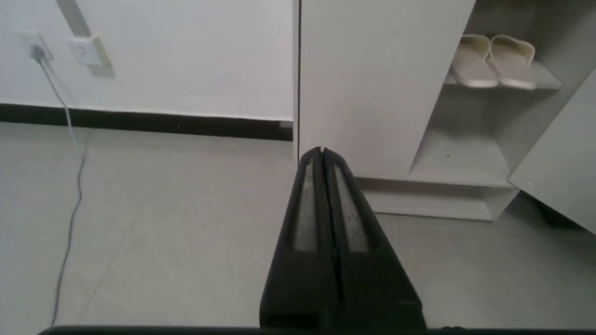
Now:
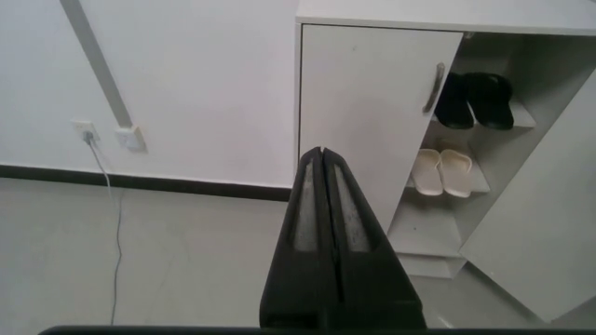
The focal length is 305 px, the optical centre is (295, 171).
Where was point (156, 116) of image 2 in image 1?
[120, 18]
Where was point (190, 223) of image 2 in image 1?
[168, 164]
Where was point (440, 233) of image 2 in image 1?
[481, 161]
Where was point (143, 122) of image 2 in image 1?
[104, 30]
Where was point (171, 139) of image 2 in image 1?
[141, 53]
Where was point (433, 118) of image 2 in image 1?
out of view
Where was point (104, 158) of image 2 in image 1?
[62, 86]
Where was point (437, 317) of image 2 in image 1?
[479, 268]
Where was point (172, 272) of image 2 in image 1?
[143, 217]
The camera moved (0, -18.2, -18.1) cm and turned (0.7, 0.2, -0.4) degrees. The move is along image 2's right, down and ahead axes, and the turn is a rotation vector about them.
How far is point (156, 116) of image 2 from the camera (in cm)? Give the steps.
Same point in image 1: (120, 18)
Lens distortion: small
Corrected for the turn = (120, 18) rotated by (-0.7, -0.2, 0.4) degrees = (121, 21)
Disparity in y = 21 - 116 = -95 px
Pixels from centre = 21 - 171 = -150 px
Depth = (focal length × move down - pixels from centre × move ahead) / disparity = (305 × (-18.2) - (-150) × (-18.1)) / (-95) = (-5551 - 2715) / (-95) = -8266 / (-95) = 87.0 cm
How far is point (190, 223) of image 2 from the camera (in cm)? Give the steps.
Same point in image 1: (168, 164)
Lens distortion: small
Corrected for the turn = (168, 164) rotated by (-0.7, -0.2, 0.4) degrees = (167, 167)
Disparity in y = 167 - 223 = -56 px
Pixels from centre = 167 - 171 = -4 px
Depth = (focal length × move down - pixels from centre × move ahead) / disparity = (305 × (-18.2) - (-4) × (-18.1)) / (-56) = (-5551 - 72.4) / (-56) = -5623.4 / (-56) = 100.4 cm
